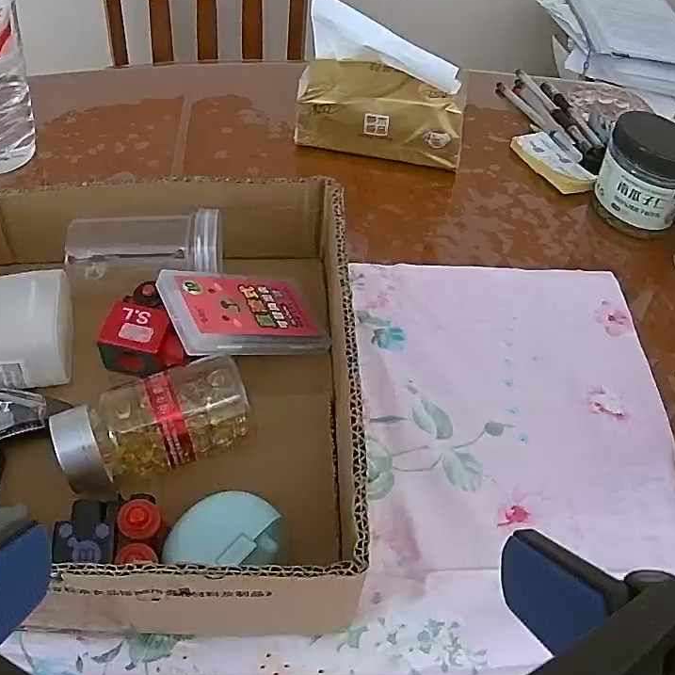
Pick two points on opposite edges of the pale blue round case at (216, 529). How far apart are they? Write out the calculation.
Physical size ≈ 5.0 cm
Edge pixels: (172, 529), (284, 529)
Size in pixels = 284 - 172 = 112 px
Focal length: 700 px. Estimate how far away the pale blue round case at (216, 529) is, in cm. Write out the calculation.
Distance = focal length * physical size / size in pixels = 700 * 5.0 / 112 = 31.2 cm
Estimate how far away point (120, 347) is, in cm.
36.5
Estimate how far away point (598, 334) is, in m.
0.424
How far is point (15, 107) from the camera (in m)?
0.501
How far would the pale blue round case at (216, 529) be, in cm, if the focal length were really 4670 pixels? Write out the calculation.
Distance = focal length * physical size / size in pixels = 4670 * 5.0 / 112 = 208.5 cm
